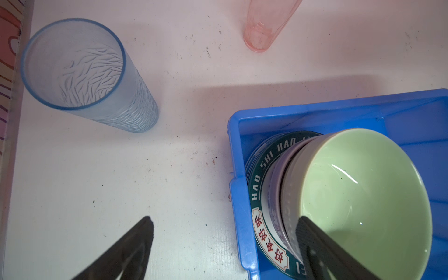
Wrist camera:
1. L/R offset to the pale green bowl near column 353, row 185 from the tips?
A. right by 16.8 centimetres
B. left by 16.8 centimetres
A
2. How far does the TCP still need to travel forward to reach the level of the pink tumbler?
A. 110.3 centimetres
B. 10.5 centimetres
C. 23.0 centimetres
D. 50.4 centimetres
C
3. If the end effector should aim straight at the pink tumbler, what in-plane move is needed?
A. left by 7.1 centimetres, up by 13.8 centimetres
B. right by 7.1 centimetres, up by 13.8 centimetres
C. left by 7.1 centimetres, down by 13.8 centimetres
D. right by 7.1 centimetres, down by 13.8 centimetres
B
4. How far into the scene is the pale green bowl, counting from the camera?
A. 20.2 centimetres
B. 37.1 centimetres
C. 11.0 centimetres
D. 68.1 centimetres
A
